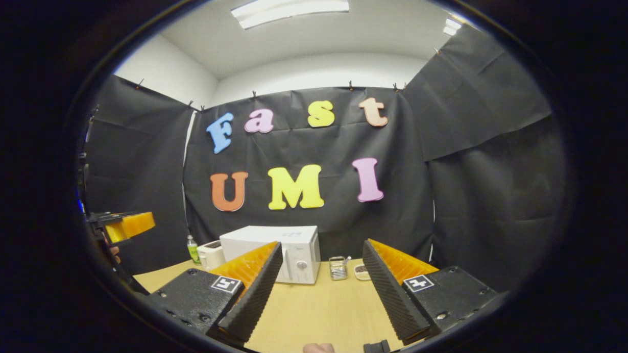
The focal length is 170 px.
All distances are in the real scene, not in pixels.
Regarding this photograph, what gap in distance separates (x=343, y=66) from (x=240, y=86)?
125.3 centimetres

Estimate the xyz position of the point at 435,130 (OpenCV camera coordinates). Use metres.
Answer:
(0.768, -0.335, 0.789)

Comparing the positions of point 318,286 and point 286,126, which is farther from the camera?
point 286,126

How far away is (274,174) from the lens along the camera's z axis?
1.047 metres

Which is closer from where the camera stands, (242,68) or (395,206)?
(395,206)

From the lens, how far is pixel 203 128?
3.537ft

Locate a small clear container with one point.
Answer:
(338, 267)

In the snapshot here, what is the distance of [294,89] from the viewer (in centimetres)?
122.2

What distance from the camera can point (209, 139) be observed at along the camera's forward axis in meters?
1.073

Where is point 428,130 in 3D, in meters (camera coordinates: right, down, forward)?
(0.763, -0.356, 0.854)

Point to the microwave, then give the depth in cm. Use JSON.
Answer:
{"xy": [302, 254], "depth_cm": 56.2}

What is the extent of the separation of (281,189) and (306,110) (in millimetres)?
669

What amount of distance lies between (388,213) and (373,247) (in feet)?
2.966

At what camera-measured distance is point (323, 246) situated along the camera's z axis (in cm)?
91.8

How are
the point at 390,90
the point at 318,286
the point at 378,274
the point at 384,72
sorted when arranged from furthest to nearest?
the point at 384,72 > the point at 390,90 > the point at 318,286 > the point at 378,274

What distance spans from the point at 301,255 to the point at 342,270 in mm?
227

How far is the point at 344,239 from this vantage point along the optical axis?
0.917m

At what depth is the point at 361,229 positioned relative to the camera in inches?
36.20

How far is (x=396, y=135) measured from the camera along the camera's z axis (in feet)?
3.253
